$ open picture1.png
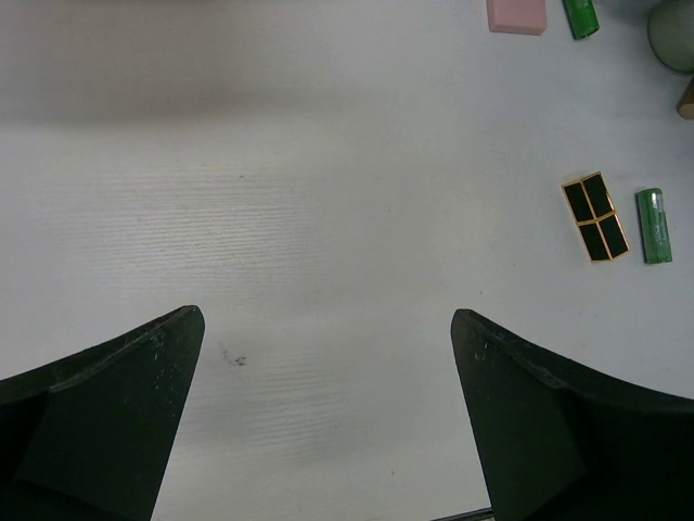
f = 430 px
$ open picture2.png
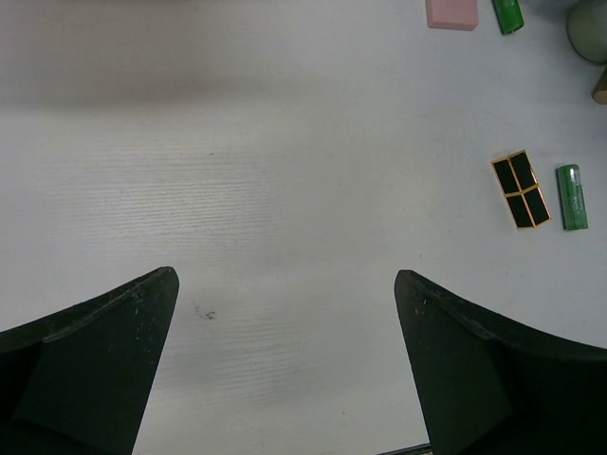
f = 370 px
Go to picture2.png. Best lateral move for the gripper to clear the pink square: left.
